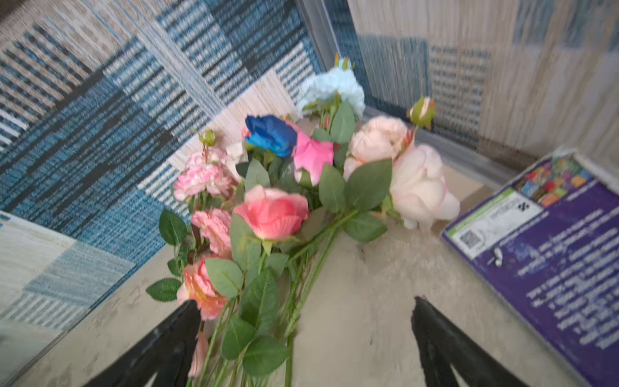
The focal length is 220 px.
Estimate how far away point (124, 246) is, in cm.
44.0
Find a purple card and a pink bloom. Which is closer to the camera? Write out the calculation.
Purple card: at (536, 239), depth ≈ 17.1 cm
Pink bloom: at (274, 211), depth ≈ 21.7 cm
Compare the depths: 17.1 < 21.7
Closer to the camera: purple card
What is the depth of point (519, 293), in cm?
16.1
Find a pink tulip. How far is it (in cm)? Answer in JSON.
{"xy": [424, 202], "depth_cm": 20.0}
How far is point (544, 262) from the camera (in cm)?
16.2
